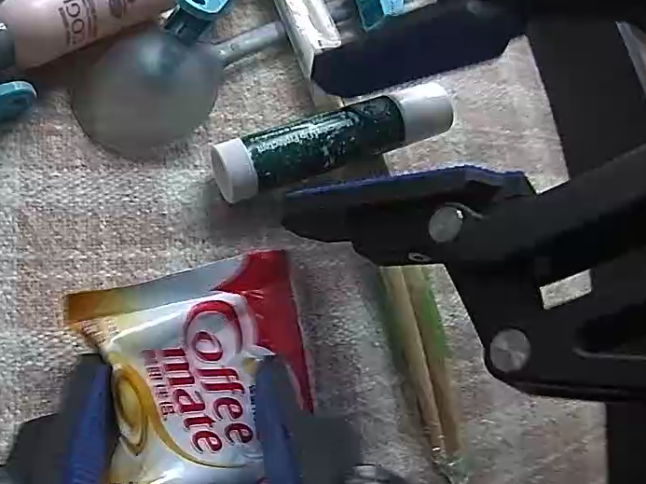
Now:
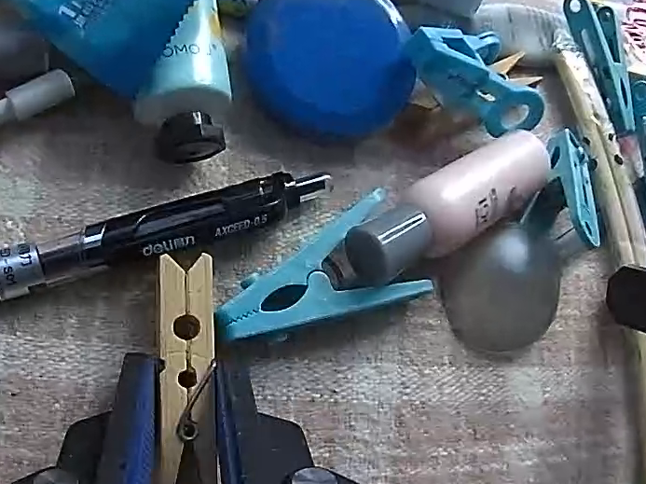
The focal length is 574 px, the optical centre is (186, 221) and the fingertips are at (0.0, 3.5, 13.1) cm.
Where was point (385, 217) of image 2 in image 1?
out of view
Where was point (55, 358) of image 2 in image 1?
out of view
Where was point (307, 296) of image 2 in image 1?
out of view
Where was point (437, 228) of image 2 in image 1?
[19, 34]
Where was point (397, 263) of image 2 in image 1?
out of view
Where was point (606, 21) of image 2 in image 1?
out of view
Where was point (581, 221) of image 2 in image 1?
[204, 8]
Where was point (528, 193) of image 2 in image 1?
out of view
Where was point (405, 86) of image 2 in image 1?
out of view
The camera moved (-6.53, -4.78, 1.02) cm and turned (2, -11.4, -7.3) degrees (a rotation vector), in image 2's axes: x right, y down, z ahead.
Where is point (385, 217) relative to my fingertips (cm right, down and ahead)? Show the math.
Match in image 1: out of view, so can't triangulate
Estimated depth ≈ 12.7 cm
Right of the camera ≈ 4.6 cm
Down from the camera ≈ -0.1 cm
Offset = (right, down, depth) - fingertips = (4.6, -0.1, 12.7) - (0.0, 3.5, 13.1) = (4.6, -3.6, -0.4) cm
Is that point where the fingertips would close? no
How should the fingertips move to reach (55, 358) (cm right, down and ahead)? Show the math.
Match in image 1: out of view, so can't triangulate
Estimated depth ≈ 12.7 cm
Right of the camera = (x - centre x) × depth / focal length = (55 - 186) × 12.7 / 574 = -2.9 cm
Down from the camera = (y - centre y) × depth / focal length = (358 - 221) × 12.7 / 574 = 3.0 cm
Offset = (right, down, depth) - fingertips = (-2.9, 3.0, 12.7) - (0.0, 3.5, 13.1) = (-2.9, -0.5, -0.4) cm
Is that point where the fingertips would close? maybe
